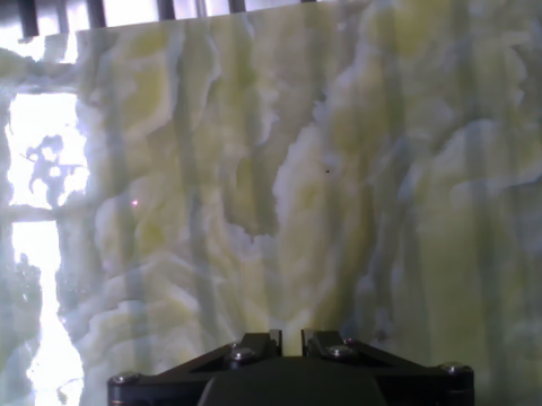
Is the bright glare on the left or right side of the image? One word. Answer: Left
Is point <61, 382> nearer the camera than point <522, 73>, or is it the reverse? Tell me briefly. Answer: Point <522, 73>, I think.
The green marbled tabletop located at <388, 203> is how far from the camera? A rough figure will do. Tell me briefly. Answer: Maybe 0.28 meters.
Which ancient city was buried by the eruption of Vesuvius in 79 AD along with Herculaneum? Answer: Pompeii
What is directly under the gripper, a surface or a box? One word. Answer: Surface
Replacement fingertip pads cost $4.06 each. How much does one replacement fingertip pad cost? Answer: Each replacement fingertip pad costs $4.06.
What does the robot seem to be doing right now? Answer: The open or idle gripper seems to be just hovering over an empty surface, with no clear task under way.
